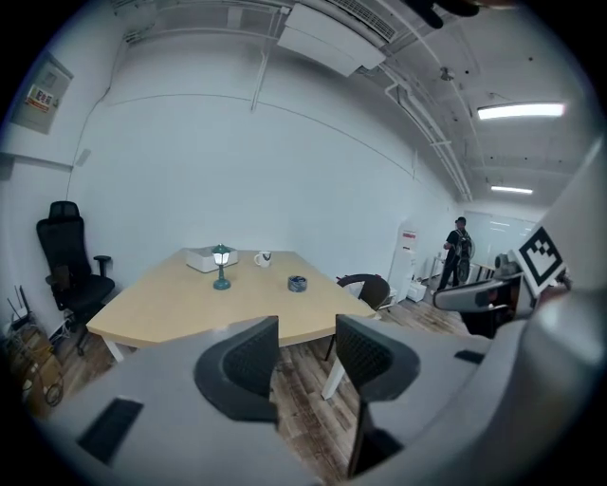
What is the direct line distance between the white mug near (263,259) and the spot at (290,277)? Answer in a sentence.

The estimated distance from the spot at (290,277) to the white mug near (263,259) is 26.0 centimeters.

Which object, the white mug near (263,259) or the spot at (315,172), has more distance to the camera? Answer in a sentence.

Measured from the camera, the farther of the white mug near (263,259) and the spot at (315,172) is the spot at (315,172).

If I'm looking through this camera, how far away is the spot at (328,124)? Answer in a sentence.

From the lens, the spot at (328,124) is about 127.1 centimeters away.

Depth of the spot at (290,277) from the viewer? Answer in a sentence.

The distance from the camera to the spot at (290,277) is 67.0 centimeters.

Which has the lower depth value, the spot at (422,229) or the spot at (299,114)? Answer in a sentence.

Between the spot at (422,229) and the spot at (299,114), the lens is nearest to the spot at (299,114).

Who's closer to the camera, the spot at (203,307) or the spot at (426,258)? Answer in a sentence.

Of the spot at (426,258) and the spot at (203,307), the one nearer the lens is the spot at (203,307).

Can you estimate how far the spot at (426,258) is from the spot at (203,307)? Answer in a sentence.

Going straight from the spot at (203,307) to the spot at (426,258) covers 415.6 centimeters.

